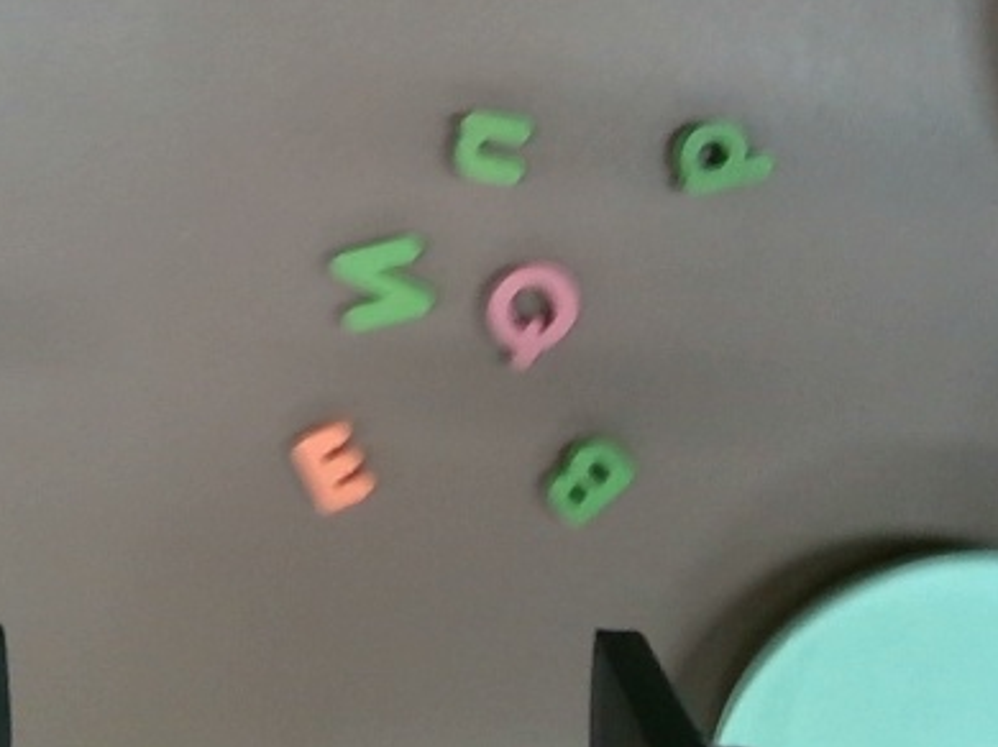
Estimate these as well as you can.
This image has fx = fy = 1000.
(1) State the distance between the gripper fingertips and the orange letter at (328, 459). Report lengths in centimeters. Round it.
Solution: 22
